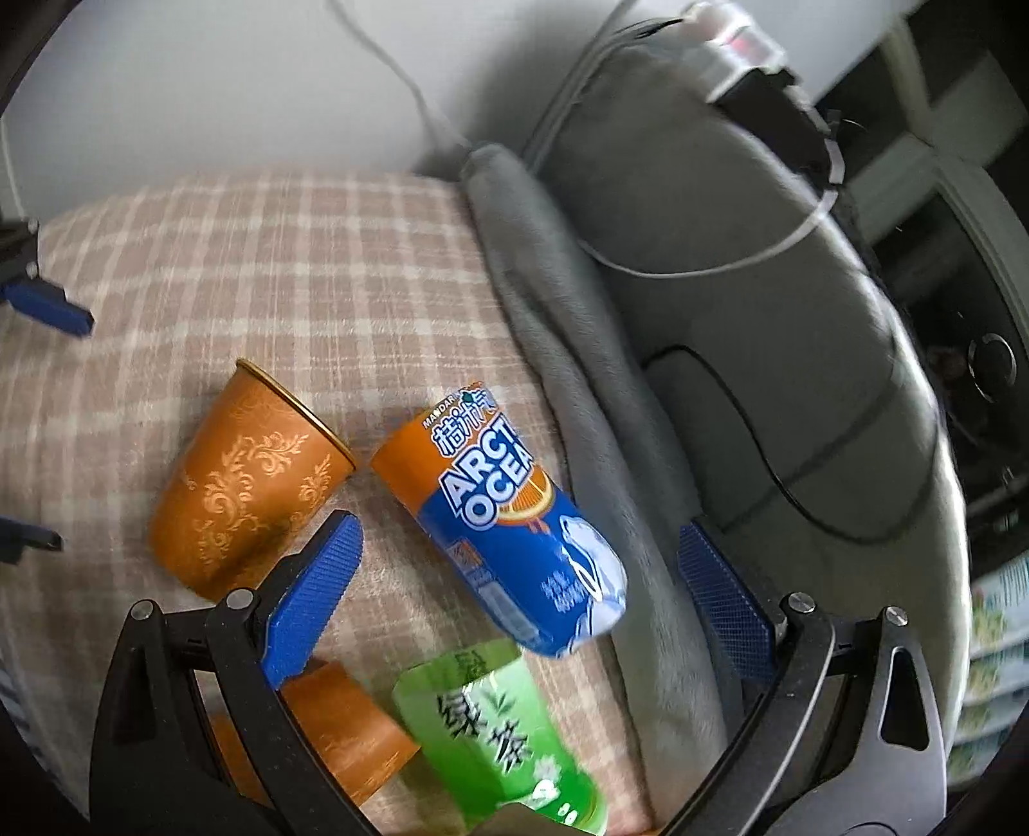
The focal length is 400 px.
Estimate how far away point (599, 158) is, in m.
0.261
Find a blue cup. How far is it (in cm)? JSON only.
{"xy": [515, 521], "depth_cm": 14.9}
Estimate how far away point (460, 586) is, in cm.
18.6
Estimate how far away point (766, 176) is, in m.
0.156
